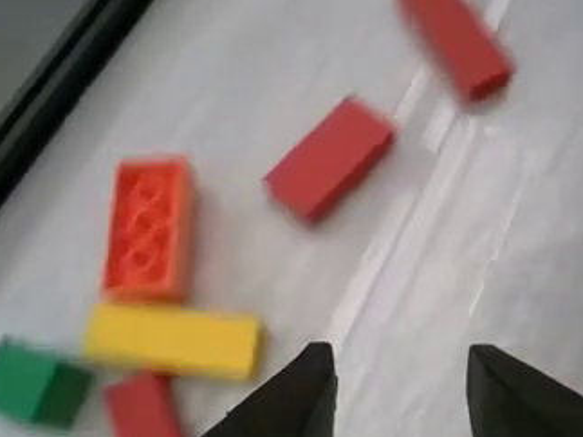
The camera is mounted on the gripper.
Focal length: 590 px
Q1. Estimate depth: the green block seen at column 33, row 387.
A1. 23.4cm

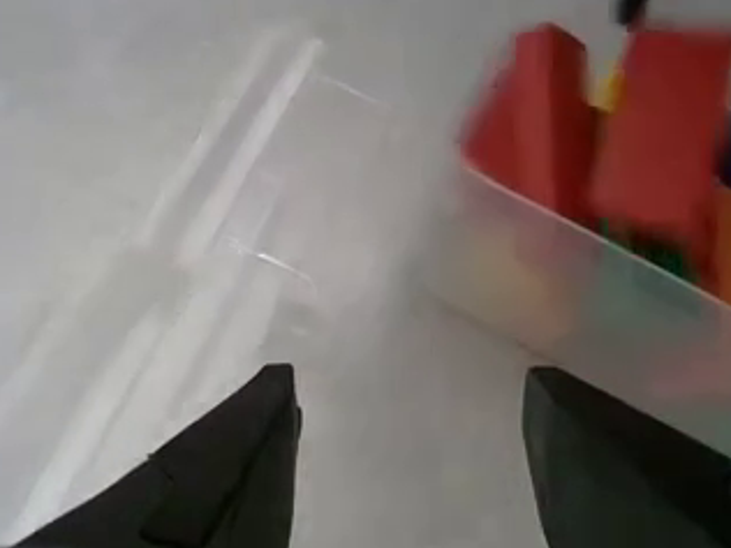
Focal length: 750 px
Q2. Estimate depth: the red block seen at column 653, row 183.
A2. 21.0cm

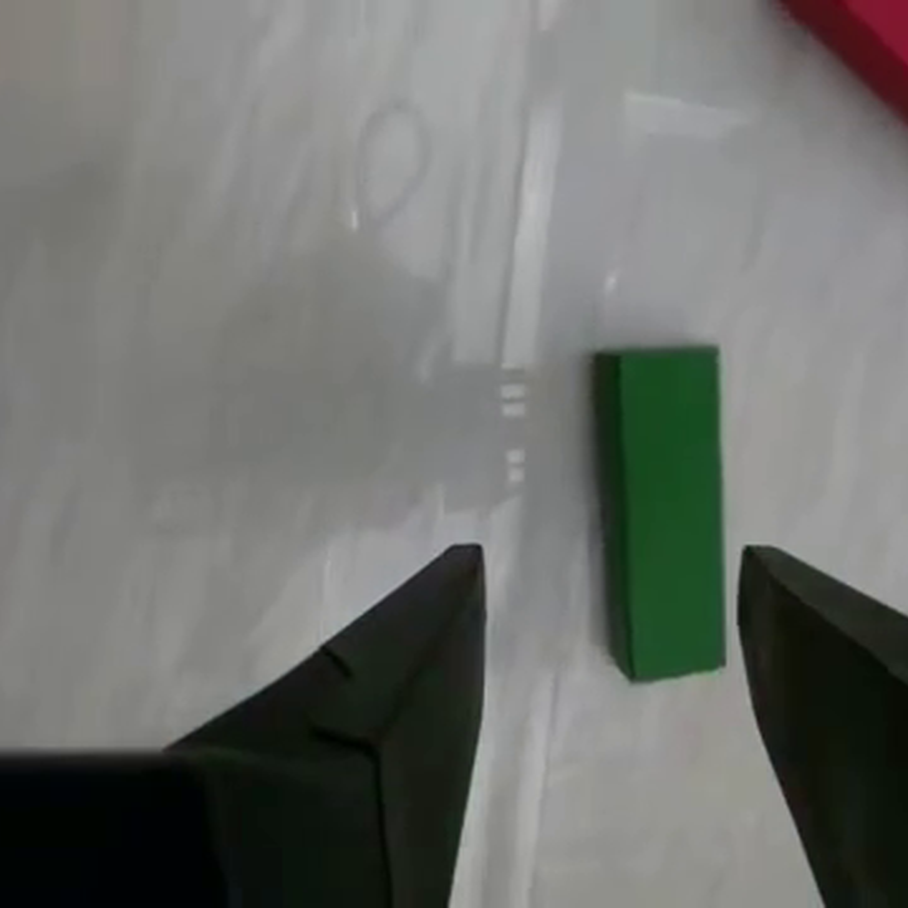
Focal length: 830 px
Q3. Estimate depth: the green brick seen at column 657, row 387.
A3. 18.1cm

